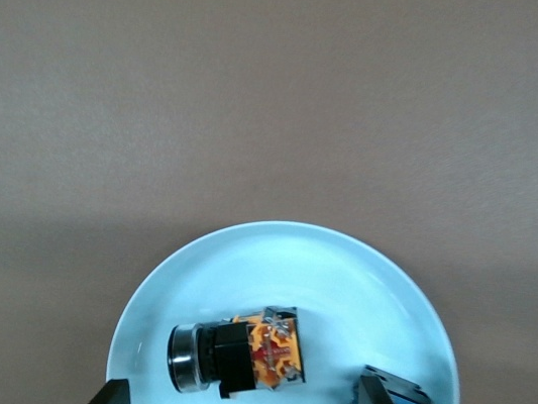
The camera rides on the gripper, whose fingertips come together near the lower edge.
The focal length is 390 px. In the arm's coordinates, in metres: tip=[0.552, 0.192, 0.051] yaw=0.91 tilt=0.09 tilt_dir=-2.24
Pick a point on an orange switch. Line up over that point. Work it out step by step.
Orange switch: at (238, 352)
Spot straight below the gripper: (255, 361)
Error right in the picture ≈ -0.008 m
Error up in the picture ≈ 0.004 m
Picture right, in the arm's axes = (cos(yaw), sin(yaw)) = (cos(0.91), sin(0.91)) = (0.614, 0.790)
Picture up, in the arm's axes = (-sin(yaw), cos(yaw)) = (-0.790, 0.614)
Move = error right × picture right + error up × picture up = -0.008 × (0.614, 0.790) + 0.004 × (-0.790, 0.614) = (-0.008, -0.004) m
Target = tip + move = (0.552, 0.192) + (-0.008, -0.004) = (0.544, 0.188) m
Length of the move = √((-0.008)² + (-0.004)²) = 0.009 m
Lined up already (within 0.02 m)? 0.009 < 0.02, so yes
